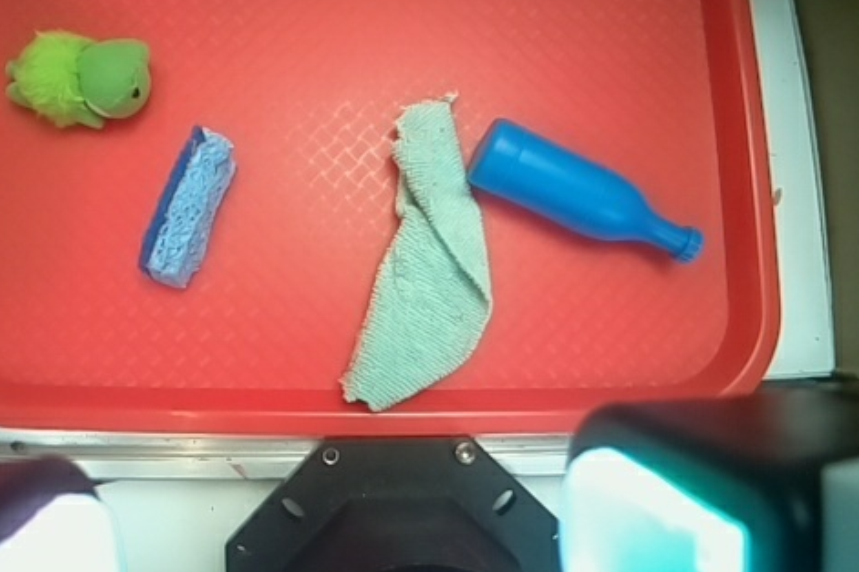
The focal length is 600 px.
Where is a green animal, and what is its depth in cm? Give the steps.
Position in the image: (73, 79)
Opposite edges: (9, 76), (148, 83)
Size in the image = √((148 − 9)² + (83 − 76)²) = 139 px
Real size ≈ 6.4 cm
Depth = focal length × real size / size in the image = 600 × 6.4 / 139 = 27.6 cm
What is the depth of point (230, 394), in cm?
28.1
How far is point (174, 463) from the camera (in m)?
0.280
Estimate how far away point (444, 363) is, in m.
0.275
